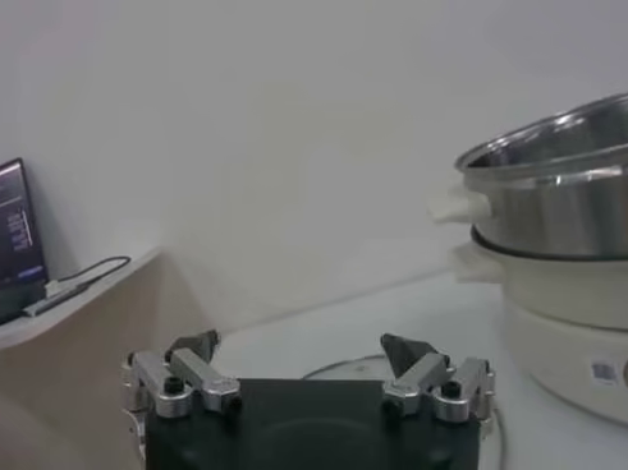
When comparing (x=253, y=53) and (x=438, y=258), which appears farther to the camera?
(x=438, y=258)

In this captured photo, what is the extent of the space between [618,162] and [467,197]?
0.400 feet

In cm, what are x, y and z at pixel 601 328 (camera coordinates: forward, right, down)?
(32.7, 21.4, 7.0)

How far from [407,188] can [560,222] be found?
0.407m

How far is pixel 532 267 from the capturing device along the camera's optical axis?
34.1cm

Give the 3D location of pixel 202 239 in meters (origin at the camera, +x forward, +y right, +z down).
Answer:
(0.761, -0.205, 0.008)

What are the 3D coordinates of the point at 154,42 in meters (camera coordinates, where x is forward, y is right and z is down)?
(0.694, -0.272, -0.326)

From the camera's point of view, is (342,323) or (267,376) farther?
(342,323)

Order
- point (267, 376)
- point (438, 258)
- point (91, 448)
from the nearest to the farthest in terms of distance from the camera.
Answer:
point (267, 376), point (438, 258), point (91, 448)

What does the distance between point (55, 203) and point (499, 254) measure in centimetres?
77.3

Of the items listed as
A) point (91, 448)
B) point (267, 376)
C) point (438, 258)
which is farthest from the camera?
point (91, 448)

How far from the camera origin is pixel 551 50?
2.093 feet

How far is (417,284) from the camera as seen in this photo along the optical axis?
72.2 cm

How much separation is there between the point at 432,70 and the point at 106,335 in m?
0.772

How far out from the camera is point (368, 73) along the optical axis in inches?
26.49

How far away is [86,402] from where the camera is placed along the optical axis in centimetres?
85.9

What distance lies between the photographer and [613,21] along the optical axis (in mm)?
620

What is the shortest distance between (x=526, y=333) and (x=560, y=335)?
0.042m

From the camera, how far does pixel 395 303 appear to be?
2.235ft

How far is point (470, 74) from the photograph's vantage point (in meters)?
0.658

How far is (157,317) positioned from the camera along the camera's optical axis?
2.641 feet

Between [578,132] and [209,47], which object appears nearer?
[578,132]
